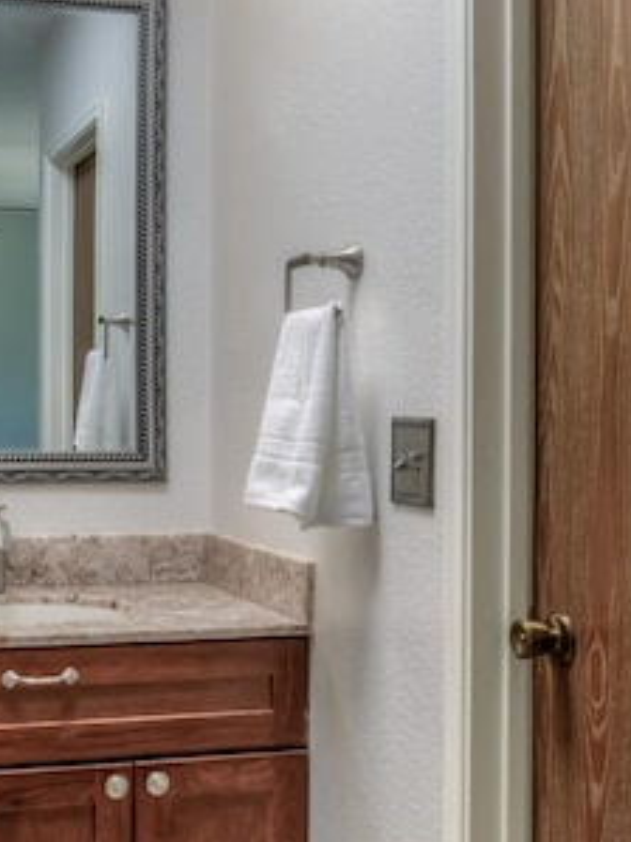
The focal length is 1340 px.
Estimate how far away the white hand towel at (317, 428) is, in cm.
199.9
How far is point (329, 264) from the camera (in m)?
2.074
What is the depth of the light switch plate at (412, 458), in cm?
187.3
